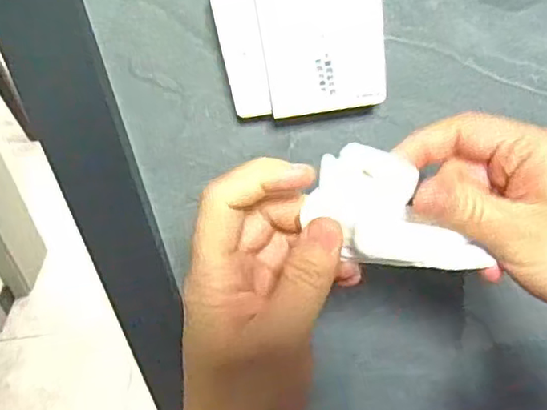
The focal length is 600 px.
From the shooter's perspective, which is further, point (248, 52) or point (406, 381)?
point (406, 381)

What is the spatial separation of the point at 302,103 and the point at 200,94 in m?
0.061

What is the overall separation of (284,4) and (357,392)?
1.223 feet

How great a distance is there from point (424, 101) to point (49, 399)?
68.39 inches

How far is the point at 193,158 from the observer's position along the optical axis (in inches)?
14.64

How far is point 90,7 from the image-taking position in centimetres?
30.5

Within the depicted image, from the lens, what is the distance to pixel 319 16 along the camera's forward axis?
29.9 centimetres

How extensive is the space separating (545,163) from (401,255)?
0.240 feet

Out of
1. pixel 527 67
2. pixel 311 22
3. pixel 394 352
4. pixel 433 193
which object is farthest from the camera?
pixel 394 352

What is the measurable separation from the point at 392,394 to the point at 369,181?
1.107 ft

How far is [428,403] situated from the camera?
0.554 m

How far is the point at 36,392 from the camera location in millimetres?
1807

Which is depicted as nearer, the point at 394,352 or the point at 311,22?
the point at 311,22

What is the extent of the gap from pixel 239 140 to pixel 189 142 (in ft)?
0.100

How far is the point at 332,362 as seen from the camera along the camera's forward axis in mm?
517

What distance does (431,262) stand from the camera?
0.265 meters

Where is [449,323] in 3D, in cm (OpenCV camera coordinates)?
(14.4, 9.5, 49.6)

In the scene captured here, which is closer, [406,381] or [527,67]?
[527,67]

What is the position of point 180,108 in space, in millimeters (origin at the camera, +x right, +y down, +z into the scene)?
(-54, -57, 348)

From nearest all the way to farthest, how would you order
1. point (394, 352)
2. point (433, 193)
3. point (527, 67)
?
point (433, 193)
point (527, 67)
point (394, 352)

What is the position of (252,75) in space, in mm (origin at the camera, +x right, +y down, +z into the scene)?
(-11, -71, 318)

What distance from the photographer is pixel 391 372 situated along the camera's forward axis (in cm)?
52.9

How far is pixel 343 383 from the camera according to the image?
21.01 inches
